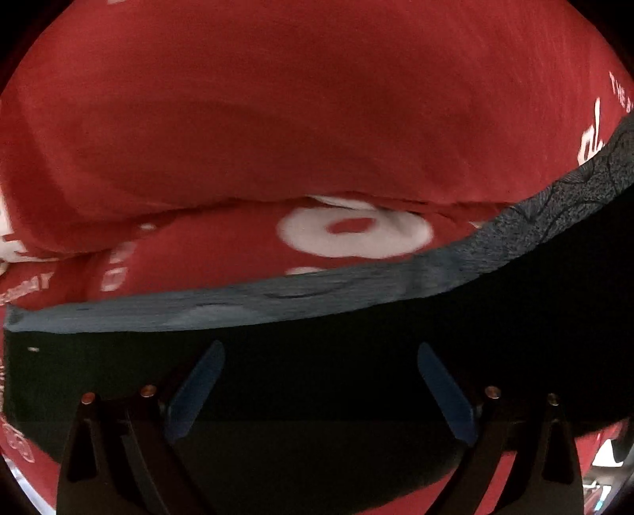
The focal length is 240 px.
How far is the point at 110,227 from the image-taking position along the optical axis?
173 millimetres

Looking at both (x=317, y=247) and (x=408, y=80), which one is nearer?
(x=408, y=80)

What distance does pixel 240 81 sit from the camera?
9.4 centimetres

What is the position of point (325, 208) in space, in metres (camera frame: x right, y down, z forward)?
(0.006, -0.051, 0.201)

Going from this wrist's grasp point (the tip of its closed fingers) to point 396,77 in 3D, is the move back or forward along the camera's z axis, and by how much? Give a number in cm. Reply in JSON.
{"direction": "back", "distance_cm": 3.3}

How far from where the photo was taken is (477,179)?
0.159m

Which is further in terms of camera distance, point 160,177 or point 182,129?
point 160,177

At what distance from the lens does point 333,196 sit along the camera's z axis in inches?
7.76

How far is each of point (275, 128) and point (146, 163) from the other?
0.094 meters

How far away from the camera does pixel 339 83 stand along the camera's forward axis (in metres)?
0.101

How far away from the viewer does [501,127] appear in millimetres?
114

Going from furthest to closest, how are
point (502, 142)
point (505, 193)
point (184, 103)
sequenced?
point (505, 193), point (502, 142), point (184, 103)

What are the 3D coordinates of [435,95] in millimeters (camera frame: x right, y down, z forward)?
(69, -102, 104)

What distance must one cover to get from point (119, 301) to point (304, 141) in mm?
171

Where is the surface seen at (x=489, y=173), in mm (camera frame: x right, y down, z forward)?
(139, -78, 152)

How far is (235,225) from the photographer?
19.1 centimetres

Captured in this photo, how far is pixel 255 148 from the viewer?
0.440ft

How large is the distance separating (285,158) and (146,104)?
0.099 m

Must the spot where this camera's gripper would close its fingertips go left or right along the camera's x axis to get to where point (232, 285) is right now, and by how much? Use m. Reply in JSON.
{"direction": "left", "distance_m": 0.055}

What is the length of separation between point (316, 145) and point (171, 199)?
125 mm

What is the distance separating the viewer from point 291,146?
0.441 feet

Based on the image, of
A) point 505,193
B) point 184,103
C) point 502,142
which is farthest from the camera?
point 505,193

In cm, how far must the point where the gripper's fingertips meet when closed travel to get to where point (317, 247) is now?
7.7

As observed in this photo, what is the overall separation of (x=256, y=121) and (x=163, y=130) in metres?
0.060

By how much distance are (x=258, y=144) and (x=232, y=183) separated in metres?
0.044

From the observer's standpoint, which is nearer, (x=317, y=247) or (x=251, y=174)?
(x=251, y=174)

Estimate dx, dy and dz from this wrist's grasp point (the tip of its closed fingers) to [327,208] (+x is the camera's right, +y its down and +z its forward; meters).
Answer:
(0.007, -0.086, 0.071)
